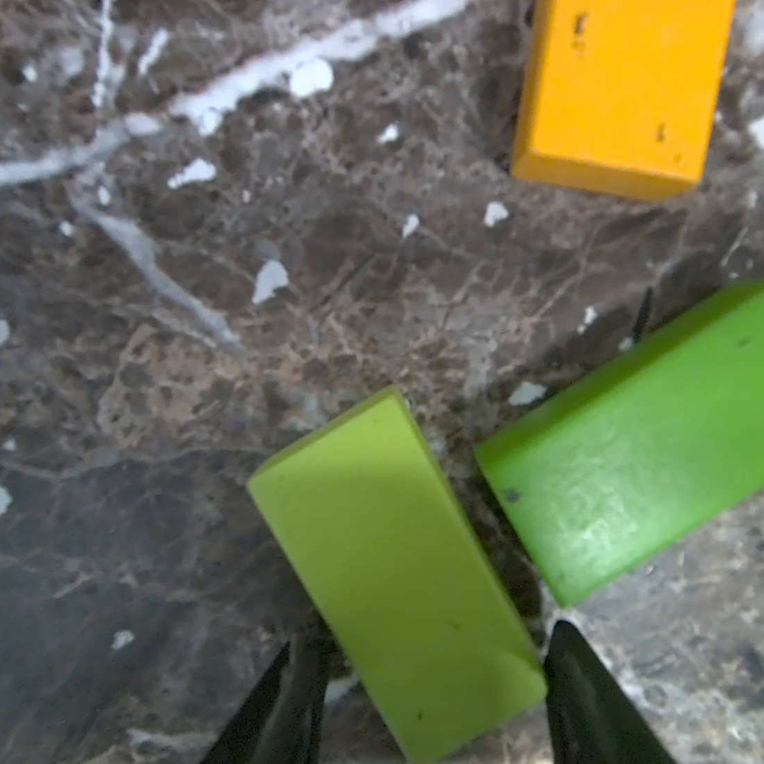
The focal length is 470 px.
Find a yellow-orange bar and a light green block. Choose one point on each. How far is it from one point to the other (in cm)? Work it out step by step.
Yellow-orange bar: pixel (616, 81), depth ≈ 7.4 cm
Light green block: pixel (394, 552), depth ≈ 8.2 cm
Difference across the image ≈ 8.1 cm
Depth difference = 8.2 − 7.4 = 0.8 cm
Straight-line distance = √(difference across the image² + depth difference²) = √(8.1² + 0.8²) = 8.1 cm
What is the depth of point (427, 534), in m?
0.081
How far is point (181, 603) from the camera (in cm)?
9.7
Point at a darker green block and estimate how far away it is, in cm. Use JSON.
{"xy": [659, 443], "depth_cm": 8.1}
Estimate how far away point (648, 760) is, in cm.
6.1
